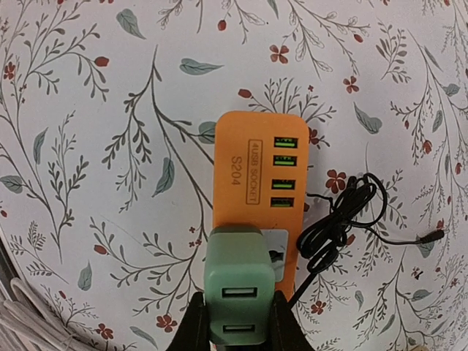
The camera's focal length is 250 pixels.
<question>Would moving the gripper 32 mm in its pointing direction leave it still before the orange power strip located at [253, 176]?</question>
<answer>Yes.</answer>
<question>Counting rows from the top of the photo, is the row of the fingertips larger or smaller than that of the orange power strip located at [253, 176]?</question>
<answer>Larger.</answer>
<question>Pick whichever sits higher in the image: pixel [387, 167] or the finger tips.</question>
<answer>Pixel [387, 167].</answer>
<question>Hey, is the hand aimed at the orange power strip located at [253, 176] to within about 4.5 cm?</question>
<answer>Yes.</answer>
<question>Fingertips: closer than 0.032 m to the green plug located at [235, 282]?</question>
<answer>Yes.</answer>
